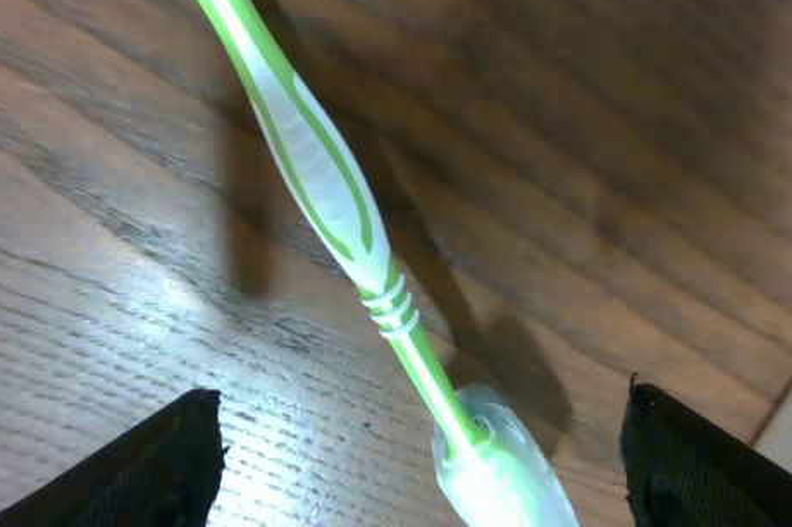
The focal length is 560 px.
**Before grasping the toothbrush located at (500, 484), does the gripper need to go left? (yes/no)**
no

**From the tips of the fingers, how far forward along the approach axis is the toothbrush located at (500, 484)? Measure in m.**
0.005 meters in the pointing direction.

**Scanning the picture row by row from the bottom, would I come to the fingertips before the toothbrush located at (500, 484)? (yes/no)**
No.

